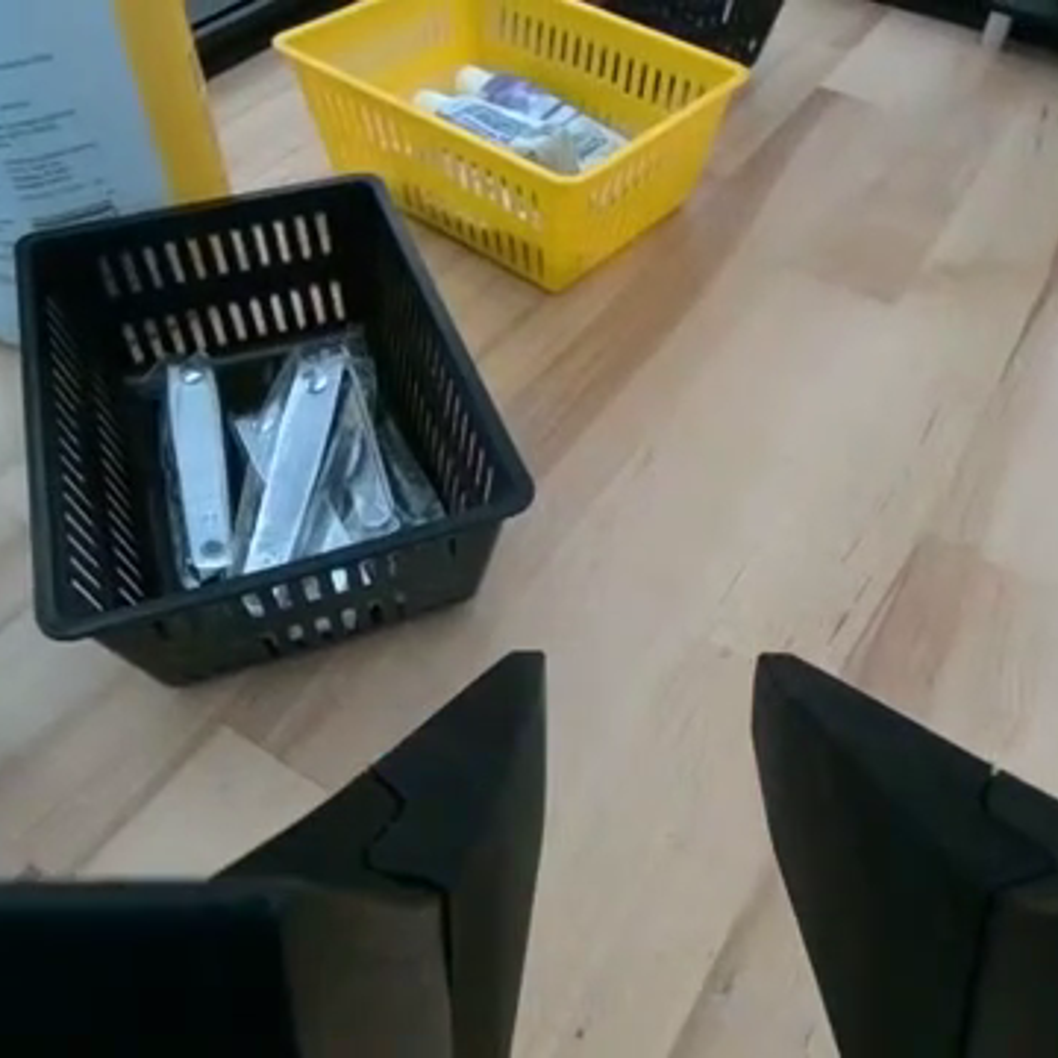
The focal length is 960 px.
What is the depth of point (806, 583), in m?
0.281
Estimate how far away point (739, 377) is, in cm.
33.6
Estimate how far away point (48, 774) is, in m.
0.236
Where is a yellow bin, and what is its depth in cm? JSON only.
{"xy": [545, 221], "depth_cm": 33.0}
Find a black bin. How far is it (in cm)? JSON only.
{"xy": [251, 274], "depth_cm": 31.4}
